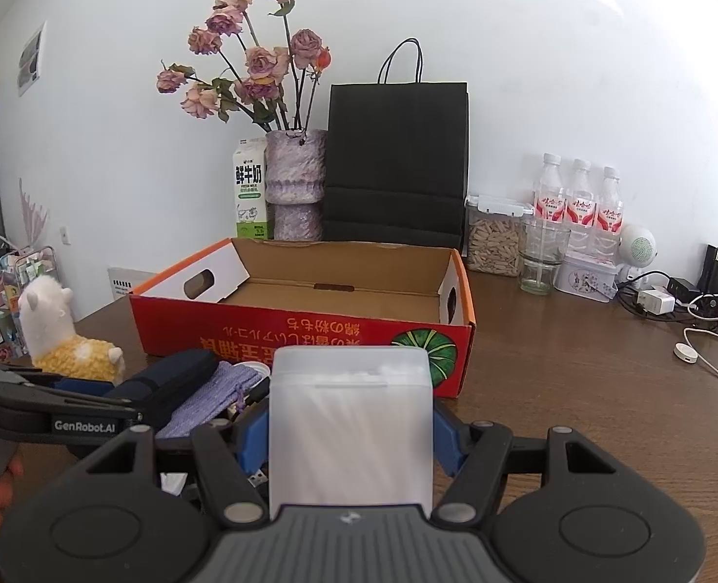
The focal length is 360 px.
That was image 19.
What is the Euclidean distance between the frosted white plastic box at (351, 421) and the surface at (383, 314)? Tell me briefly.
About 33.3 centimeters.
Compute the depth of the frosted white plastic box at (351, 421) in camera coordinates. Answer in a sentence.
The camera is 11.3 centimeters from the frosted white plastic box at (351, 421).
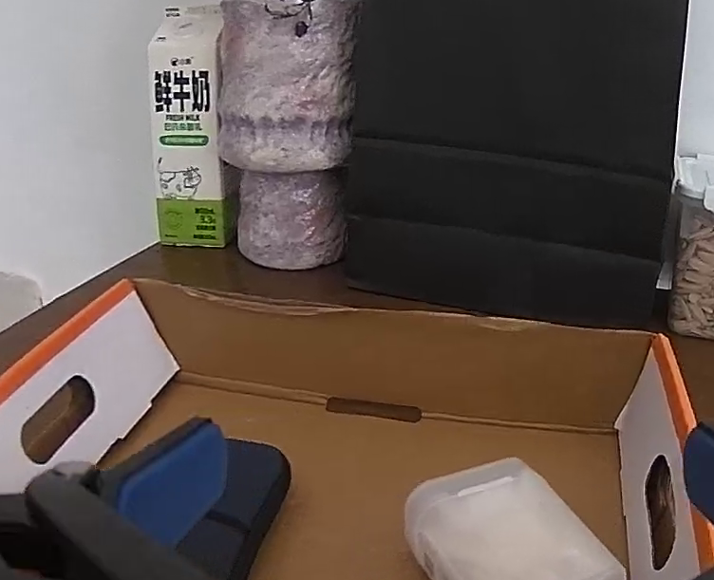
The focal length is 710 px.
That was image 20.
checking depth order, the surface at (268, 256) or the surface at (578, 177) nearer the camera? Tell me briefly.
The surface at (578, 177), it seems.
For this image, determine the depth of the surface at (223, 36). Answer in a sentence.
It's about 57.7 centimeters away.
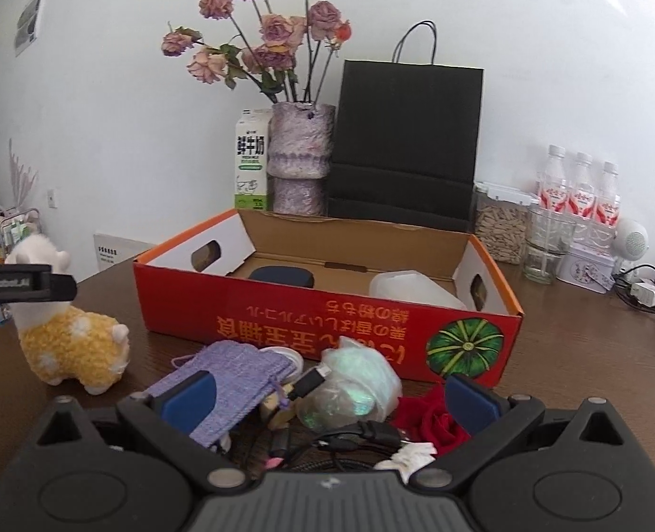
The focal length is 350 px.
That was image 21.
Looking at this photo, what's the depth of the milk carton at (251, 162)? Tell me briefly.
Estimated at 69.8 centimeters.
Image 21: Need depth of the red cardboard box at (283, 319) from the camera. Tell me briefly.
Close to 27.0 centimeters.
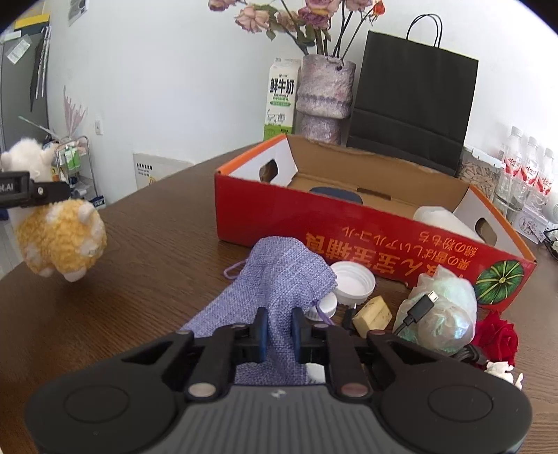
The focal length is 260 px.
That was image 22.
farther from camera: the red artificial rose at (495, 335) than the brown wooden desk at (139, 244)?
nope
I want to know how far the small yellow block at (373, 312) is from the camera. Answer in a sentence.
The depth is 17.6 centimeters.
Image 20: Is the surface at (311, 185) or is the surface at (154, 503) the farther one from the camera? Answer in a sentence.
The surface at (311, 185) sits farther back.
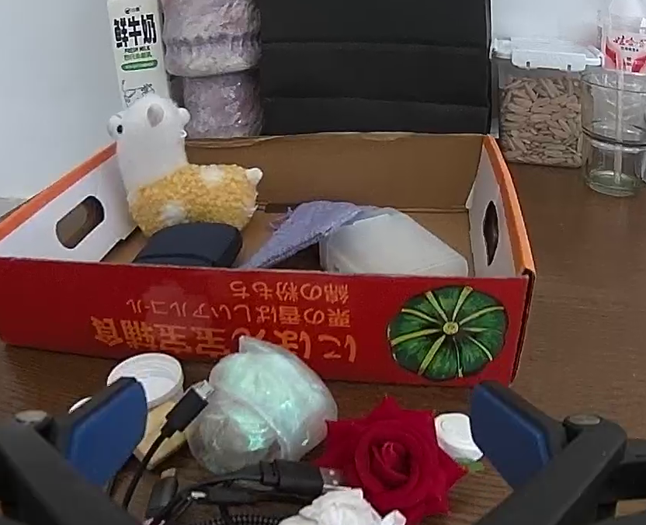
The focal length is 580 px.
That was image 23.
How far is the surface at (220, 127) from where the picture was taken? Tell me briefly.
About 69.2 centimeters.
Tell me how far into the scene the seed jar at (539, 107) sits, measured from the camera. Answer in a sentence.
That's 55.6 centimeters.
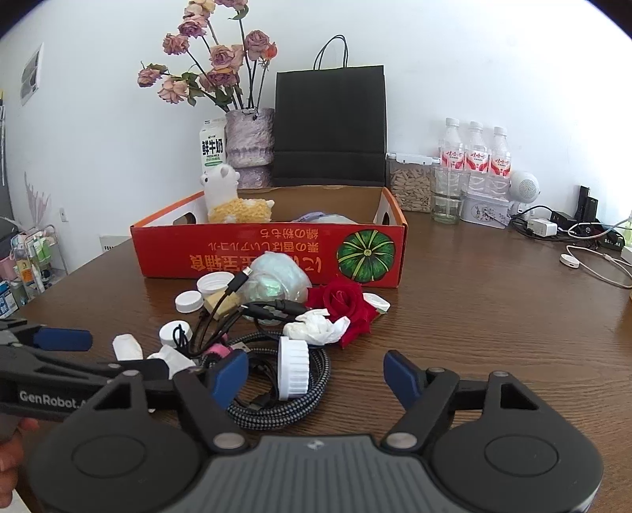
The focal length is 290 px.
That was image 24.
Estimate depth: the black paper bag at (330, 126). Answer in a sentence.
The depth is 57.2 centimeters.
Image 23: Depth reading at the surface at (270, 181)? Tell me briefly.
Estimated at 49.9 centimeters.
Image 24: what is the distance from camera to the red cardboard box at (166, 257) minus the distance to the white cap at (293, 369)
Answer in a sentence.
The red cardboard box at (166, 257) sits 16.1 centimeters further back.
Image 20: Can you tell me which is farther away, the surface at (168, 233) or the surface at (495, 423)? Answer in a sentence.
The surface at (168, 233) sits farther back.
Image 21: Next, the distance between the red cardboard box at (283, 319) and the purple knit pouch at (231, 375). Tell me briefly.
Approximately 6.3 centimeters.
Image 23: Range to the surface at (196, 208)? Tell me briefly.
Depth: 44.3 centimeters.
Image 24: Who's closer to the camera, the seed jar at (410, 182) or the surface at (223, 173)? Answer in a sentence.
The closer one is the surface at (223, 173).
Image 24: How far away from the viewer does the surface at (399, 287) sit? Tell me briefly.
31.5 centimeters or so.
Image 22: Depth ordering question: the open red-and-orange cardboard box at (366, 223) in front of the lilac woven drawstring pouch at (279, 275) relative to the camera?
nope
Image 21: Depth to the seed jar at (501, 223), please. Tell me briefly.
Maybe 54.4 centimeters.
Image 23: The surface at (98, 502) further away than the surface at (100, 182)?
nope
